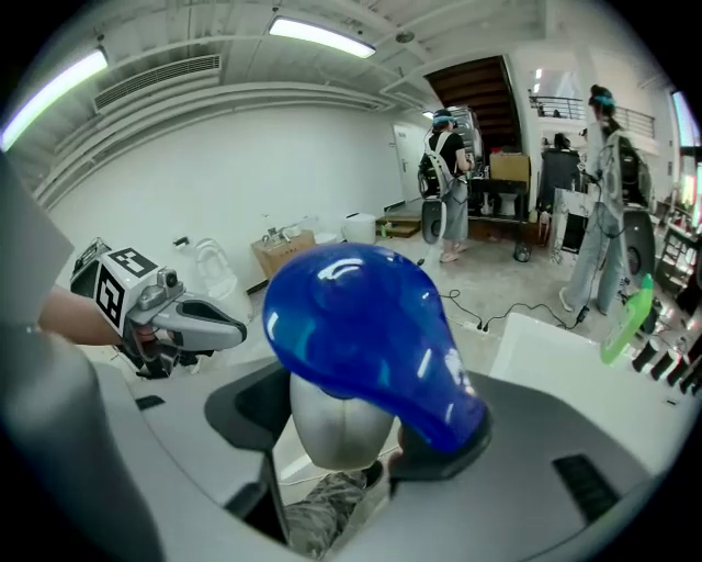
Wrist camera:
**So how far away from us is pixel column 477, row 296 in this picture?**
Roughly 1.204 metres.

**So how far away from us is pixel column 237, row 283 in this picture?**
Roughly 1.624 metres.

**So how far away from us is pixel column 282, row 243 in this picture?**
Roughly 1.621 metres.

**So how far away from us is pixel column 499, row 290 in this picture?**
Roughly 1.176 metres.

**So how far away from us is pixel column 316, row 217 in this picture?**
Roughly 2.394 metres.

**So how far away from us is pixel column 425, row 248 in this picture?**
Roughly 2.196 metres.

